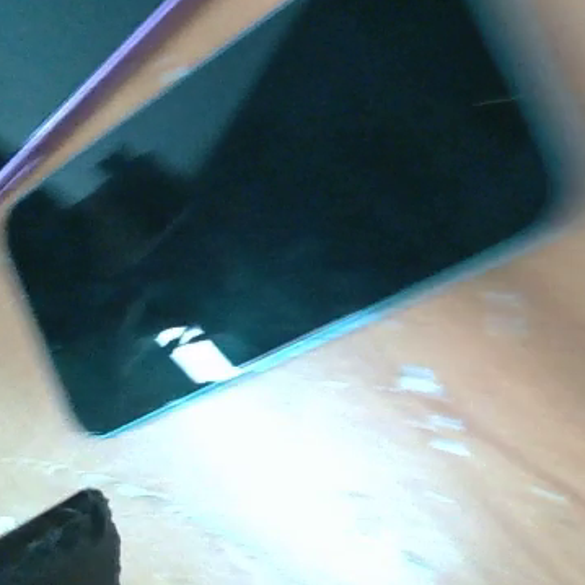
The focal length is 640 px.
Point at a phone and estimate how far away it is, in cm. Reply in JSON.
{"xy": [378, 144], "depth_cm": 13.6}
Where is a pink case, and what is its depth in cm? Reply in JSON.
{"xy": [147, 35], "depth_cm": 15.5}
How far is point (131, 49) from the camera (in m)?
0.157
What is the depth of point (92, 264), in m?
0.168
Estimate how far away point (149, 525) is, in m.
0.181
